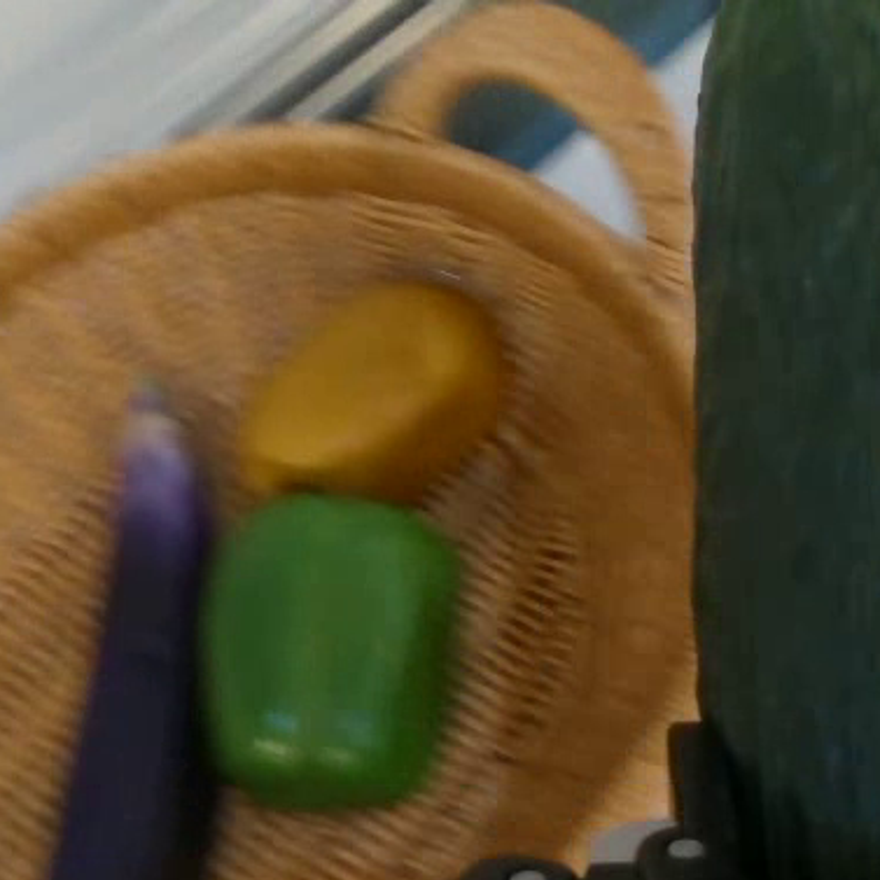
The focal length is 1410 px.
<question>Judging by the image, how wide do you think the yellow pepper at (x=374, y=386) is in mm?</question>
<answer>71 mm</answer>
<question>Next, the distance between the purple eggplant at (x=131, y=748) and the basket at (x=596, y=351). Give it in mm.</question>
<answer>171 mm</answer>
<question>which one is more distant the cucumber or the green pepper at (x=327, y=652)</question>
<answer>The green pepper</answer>
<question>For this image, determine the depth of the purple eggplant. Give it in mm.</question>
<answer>381 mm</answer>
